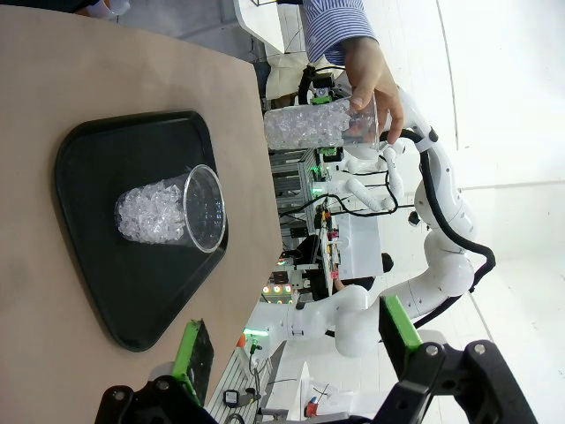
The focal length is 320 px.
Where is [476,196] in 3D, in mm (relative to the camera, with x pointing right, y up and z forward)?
(2548, 449, 3840)

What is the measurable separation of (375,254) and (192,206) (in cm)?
239.2

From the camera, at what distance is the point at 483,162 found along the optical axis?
365.1 cm

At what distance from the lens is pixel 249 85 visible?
797mm

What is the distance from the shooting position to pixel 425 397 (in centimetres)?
7.9

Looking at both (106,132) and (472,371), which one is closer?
(472,371)

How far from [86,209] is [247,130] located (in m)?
0.561

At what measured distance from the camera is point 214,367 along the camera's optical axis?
1.786 ft

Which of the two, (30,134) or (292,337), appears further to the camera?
(292,337)

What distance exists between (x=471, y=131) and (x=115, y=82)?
427.4 centimetres

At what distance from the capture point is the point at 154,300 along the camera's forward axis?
39.2 centimetres

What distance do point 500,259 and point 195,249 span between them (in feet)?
15.988

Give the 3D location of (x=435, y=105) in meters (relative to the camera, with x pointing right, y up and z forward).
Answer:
(1.848, 1.573, 3.553)

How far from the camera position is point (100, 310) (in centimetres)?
28.4

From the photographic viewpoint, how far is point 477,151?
142.69 inches

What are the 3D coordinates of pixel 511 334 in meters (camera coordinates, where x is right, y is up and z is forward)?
(2.437, -1.156, 2.778)

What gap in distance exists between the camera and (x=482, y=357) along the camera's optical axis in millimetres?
89

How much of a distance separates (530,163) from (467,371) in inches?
188.24

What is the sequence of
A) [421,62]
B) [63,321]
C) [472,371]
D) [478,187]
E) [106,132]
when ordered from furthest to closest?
[478,187]
[421,62]
[106,132]
[63,321]
[472,371]

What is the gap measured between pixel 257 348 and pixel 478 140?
13.019 feet

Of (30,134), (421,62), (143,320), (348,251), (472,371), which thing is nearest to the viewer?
(472,371)

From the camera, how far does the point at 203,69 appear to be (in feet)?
1.755

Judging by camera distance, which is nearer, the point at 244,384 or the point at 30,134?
the point at 30,134
